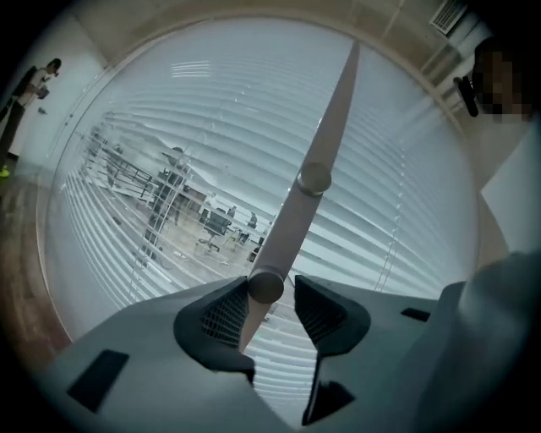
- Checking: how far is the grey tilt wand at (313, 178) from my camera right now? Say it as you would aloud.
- Ten centimetres.
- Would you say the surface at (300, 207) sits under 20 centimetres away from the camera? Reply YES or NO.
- YES.
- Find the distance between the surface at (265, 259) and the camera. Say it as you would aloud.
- Ten centimetres.
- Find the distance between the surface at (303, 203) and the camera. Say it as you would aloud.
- Eleven centimetres.
